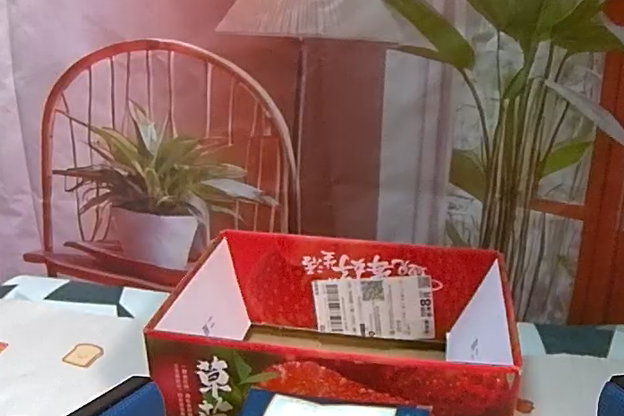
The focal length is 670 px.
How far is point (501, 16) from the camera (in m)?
0.810
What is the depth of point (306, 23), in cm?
83.6
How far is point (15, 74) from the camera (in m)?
0.901
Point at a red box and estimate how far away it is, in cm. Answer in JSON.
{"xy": [266, 295], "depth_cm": 74.7}
